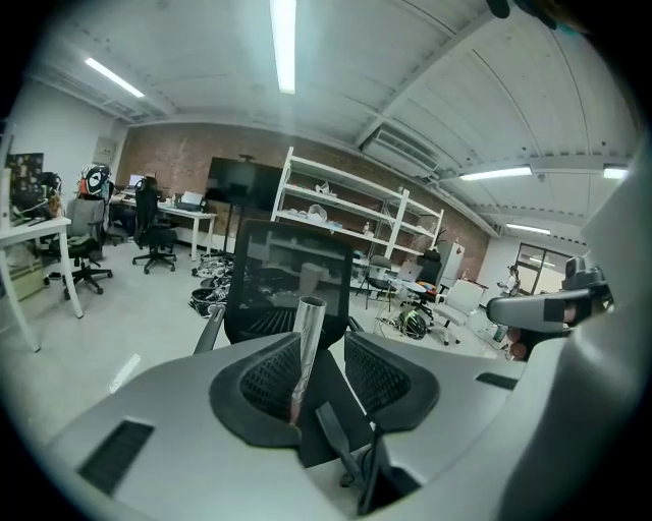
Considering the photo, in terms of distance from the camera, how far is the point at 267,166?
228.5 cm

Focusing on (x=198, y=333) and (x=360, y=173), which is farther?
(x=360, y=173)

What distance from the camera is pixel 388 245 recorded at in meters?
2.798

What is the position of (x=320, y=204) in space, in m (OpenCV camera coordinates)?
(-0.087, -1.089, 3.007)

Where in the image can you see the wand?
(307,331)

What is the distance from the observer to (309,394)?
1.493 feet

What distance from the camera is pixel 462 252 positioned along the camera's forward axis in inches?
132.75

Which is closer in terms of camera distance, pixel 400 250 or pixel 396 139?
pixel 396 139

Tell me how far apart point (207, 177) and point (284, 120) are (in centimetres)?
198.7

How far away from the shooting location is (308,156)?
280.0cm

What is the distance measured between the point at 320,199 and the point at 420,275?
254.5 cm

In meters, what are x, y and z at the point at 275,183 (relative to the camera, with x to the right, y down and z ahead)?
(-0.823, -1.252, 2.385)

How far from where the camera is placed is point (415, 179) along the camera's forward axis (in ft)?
10.458

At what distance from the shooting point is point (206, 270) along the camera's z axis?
1.916 metres

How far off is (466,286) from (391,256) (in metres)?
1.776

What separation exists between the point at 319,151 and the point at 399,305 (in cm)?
354.8

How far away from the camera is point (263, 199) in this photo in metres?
2.423

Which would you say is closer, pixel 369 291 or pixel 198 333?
pixel 198 333
